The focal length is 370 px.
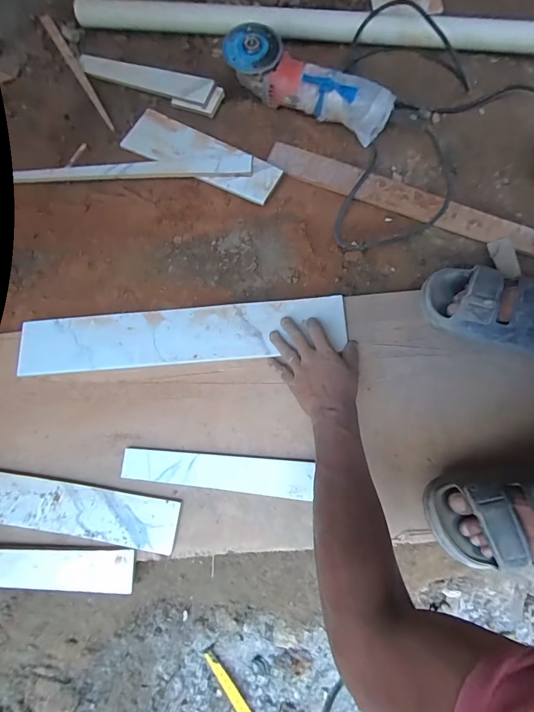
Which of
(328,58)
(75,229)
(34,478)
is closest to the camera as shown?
(34,478)

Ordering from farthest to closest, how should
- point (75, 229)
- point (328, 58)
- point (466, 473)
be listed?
point (328, 58) → point (75, 229) → point (466, 473)

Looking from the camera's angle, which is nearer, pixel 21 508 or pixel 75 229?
pixel 21 508

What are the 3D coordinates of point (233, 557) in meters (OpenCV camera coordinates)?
(-0.046, 0.273, 0.507)

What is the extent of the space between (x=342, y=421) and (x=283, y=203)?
38.4cm

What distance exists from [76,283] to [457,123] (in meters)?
0.706

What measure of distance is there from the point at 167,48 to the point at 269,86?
25.0cm

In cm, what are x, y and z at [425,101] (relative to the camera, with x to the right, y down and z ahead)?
(28.9, -46.1, 66.7)

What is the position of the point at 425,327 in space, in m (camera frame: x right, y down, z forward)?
(0.235, -0.043, 0.546)

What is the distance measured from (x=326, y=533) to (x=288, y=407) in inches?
9.29

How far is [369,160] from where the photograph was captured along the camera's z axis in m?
0.628

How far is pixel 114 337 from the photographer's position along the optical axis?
0.569 meters

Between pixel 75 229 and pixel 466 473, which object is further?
pixel 75 229

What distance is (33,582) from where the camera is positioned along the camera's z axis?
1.622ft

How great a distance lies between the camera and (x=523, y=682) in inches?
6.24

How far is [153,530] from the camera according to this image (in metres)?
0.501

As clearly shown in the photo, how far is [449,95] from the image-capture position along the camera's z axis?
662 mm

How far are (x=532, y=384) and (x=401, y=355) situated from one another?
0.181 meters

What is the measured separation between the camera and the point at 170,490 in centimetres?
51.5

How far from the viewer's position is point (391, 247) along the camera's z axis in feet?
1.948

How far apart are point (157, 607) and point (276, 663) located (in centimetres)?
18.1

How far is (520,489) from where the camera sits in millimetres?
435

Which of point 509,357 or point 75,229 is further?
point 75,229
